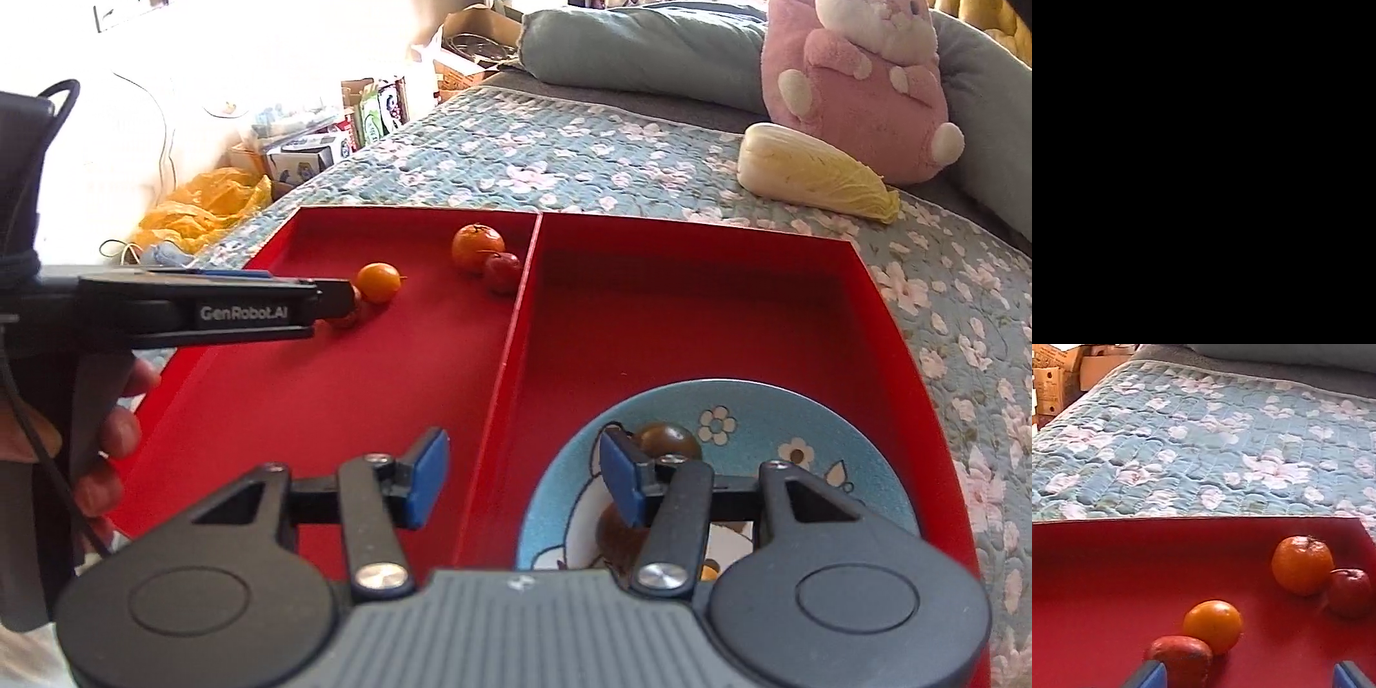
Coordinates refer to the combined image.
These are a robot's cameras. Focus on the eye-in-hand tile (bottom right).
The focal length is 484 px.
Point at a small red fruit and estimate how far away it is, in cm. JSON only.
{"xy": [1351, 593], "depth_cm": 29.8}
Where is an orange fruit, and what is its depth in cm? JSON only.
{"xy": [1213, 626], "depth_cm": 26.1}
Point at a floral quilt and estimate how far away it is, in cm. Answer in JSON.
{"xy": [1218, 445], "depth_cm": 49.0}
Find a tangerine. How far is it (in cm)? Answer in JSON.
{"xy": [1302, 565], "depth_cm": 30.8}
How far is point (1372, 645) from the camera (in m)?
0.288
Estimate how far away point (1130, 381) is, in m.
0.619
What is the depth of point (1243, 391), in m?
0.627
